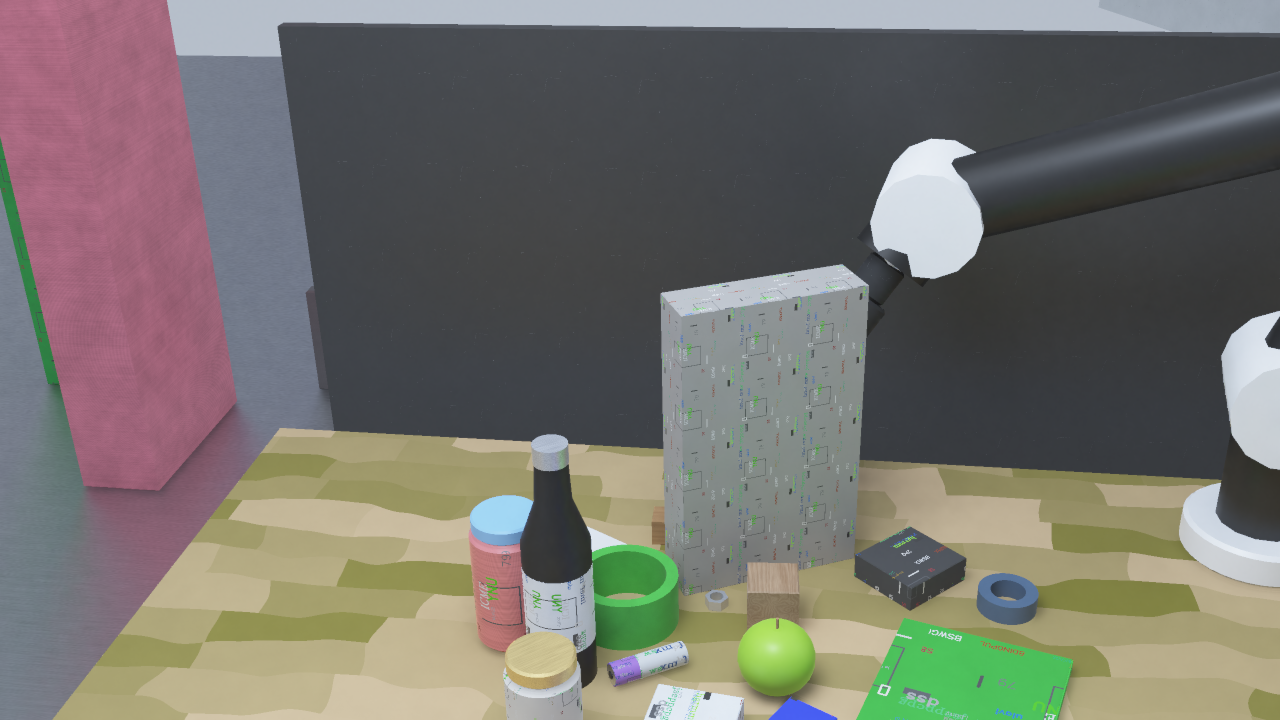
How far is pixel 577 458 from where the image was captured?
1.54m

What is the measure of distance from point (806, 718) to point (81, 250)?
1847 mm

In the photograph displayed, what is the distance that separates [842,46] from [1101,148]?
13.88 inches

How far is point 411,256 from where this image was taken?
1690mm

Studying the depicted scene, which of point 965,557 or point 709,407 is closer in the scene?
point 709,407

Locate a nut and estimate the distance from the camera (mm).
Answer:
(716, 600), 1277 mm

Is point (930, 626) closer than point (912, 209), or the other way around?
point (930, 626)

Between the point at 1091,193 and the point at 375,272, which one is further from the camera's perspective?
the point at 375,272

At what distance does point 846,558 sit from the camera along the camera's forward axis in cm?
134.6

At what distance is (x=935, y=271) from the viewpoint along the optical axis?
135.1cm

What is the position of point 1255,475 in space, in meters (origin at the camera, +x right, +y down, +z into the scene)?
(0.576, 0.108, 1.279)

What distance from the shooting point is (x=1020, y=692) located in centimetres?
114.9

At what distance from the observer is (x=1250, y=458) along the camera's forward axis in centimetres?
127.7

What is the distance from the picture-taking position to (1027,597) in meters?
1.25

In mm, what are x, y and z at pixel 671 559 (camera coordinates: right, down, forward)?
(29, 186, 1272)

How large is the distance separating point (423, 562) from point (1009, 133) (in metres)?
0.79

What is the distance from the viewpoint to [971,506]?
142.9 cm

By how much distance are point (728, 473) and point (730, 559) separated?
96 millimetres
